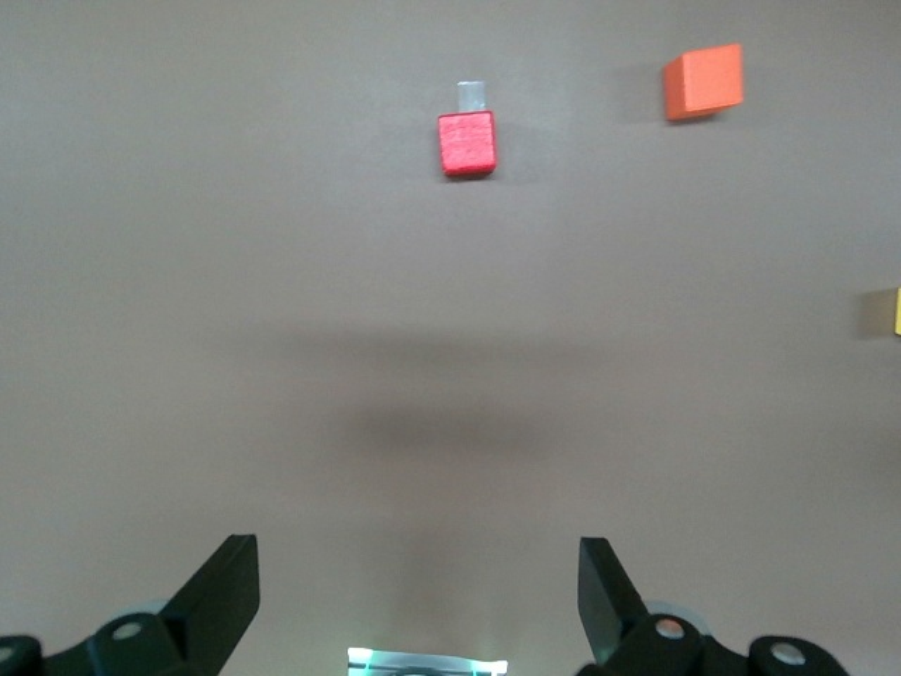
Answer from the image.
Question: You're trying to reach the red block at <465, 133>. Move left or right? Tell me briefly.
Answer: Right!

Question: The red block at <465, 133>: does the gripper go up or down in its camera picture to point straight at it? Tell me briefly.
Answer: Direction: up.

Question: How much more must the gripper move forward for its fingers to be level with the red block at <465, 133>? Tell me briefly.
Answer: 35.5 cm in the pointing direction.

